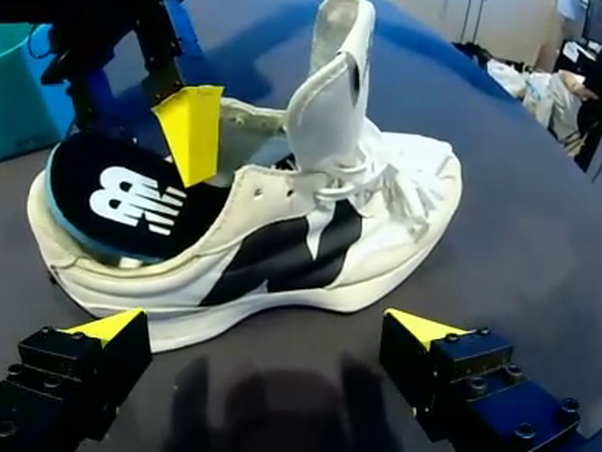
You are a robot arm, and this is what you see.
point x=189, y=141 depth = 12.3cm
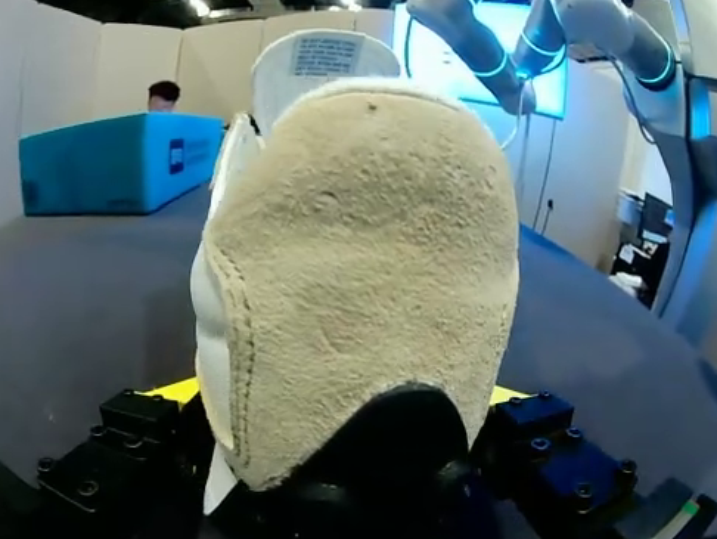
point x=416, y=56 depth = 150.4cm
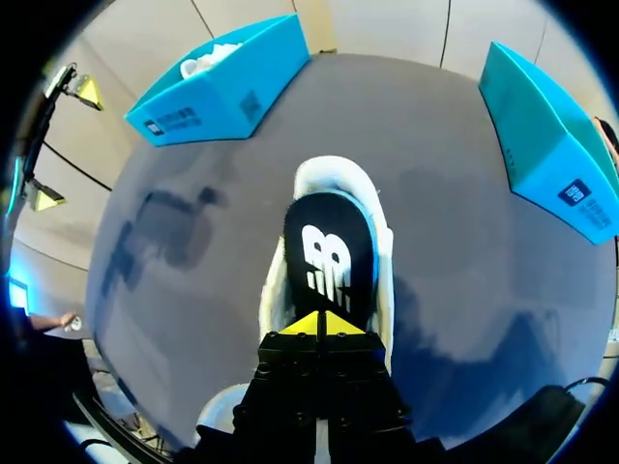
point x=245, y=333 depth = 20.0cm
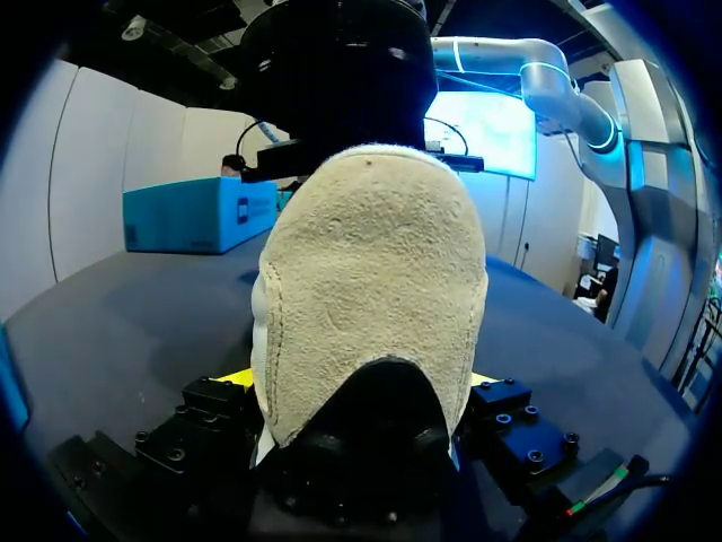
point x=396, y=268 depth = 6.4cm
